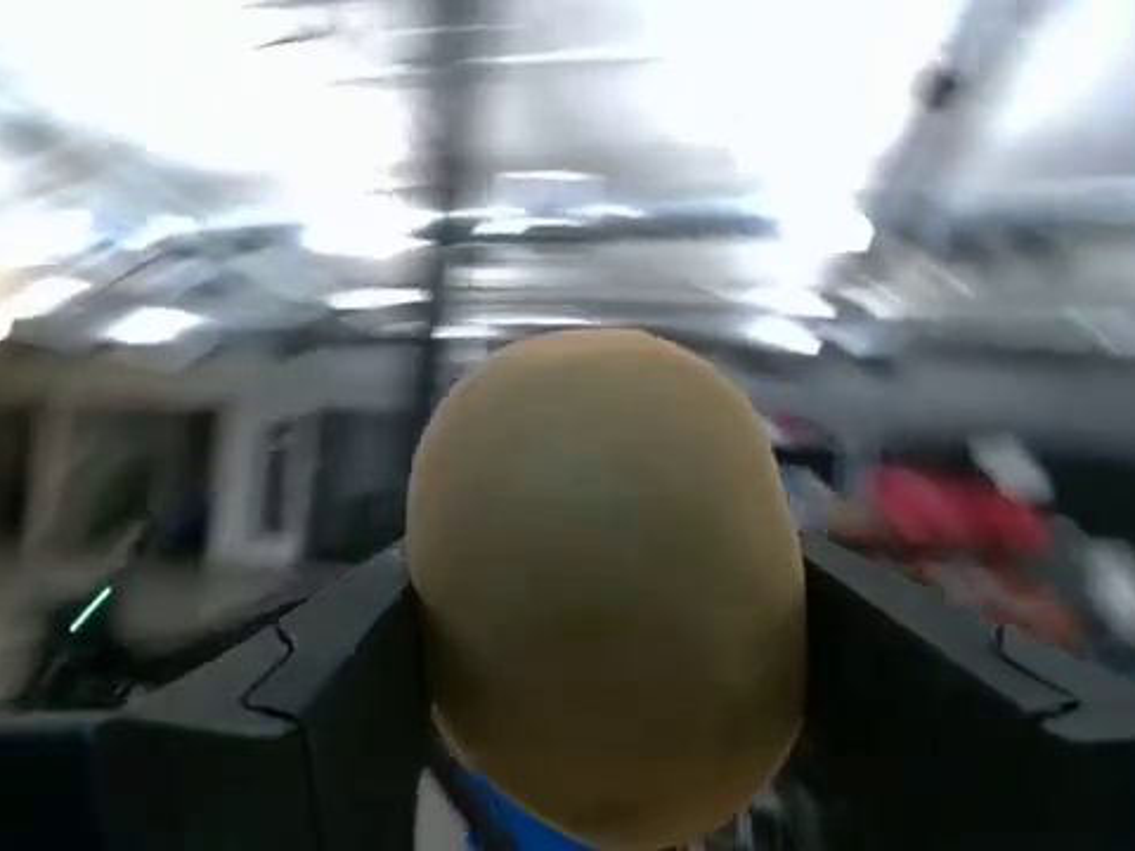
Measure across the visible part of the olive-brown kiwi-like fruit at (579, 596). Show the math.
Real size ≈ 4.2 cm
Endpoints: (425, 623), (803, 558)
Size in the image = √((803 - 425)² + (623 - 558)²) = 384 px
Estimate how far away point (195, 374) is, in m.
4.445
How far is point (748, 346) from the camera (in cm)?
431.7
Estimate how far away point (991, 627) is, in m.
0.074
